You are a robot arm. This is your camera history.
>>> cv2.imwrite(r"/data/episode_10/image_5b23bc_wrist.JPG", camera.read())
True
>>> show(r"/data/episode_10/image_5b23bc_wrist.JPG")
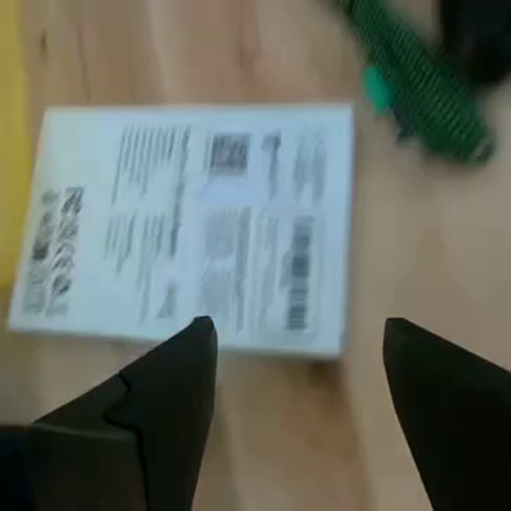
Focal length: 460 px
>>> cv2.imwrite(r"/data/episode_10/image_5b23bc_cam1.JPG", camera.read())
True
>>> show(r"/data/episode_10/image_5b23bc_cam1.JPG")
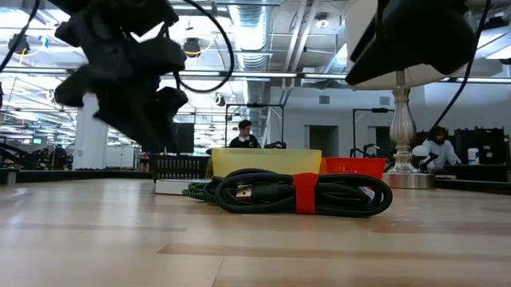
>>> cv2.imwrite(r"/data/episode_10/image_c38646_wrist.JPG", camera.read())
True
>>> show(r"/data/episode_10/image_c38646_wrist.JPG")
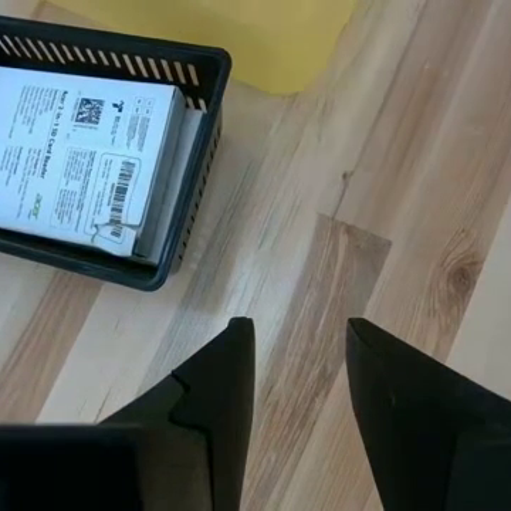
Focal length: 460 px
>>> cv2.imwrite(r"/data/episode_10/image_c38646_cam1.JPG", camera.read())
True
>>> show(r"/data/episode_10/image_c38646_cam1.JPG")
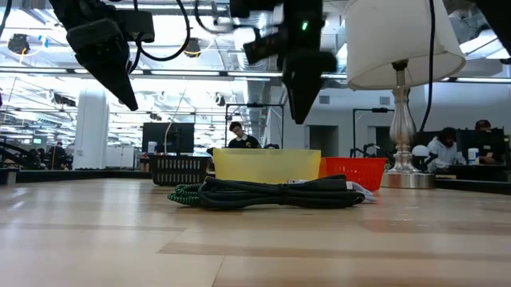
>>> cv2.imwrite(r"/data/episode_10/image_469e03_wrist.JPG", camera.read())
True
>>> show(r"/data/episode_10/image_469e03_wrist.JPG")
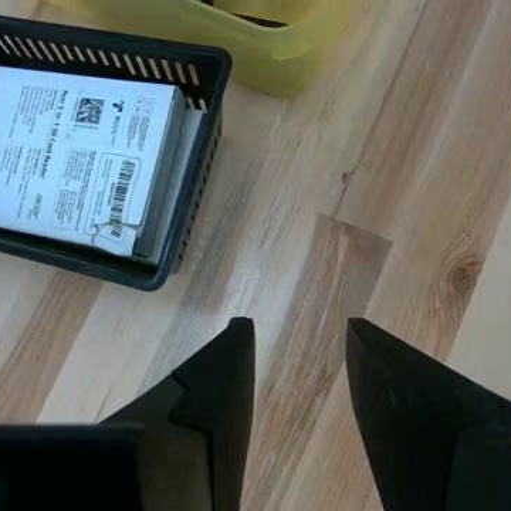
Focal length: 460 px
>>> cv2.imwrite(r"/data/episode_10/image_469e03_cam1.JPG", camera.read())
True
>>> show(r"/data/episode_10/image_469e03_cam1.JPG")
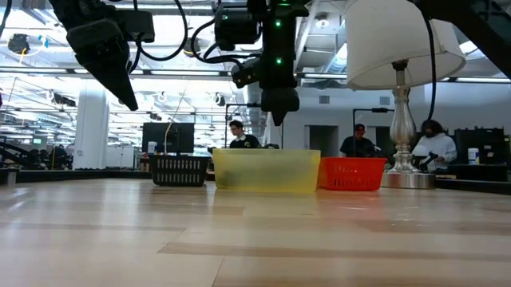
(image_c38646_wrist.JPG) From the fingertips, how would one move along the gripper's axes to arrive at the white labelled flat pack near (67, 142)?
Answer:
10.6cm to the left / 3.3cm up / 13.4cm forward
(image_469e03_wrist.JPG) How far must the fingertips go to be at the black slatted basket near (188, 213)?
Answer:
11.2cm
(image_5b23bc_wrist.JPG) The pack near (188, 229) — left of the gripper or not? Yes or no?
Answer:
Yes
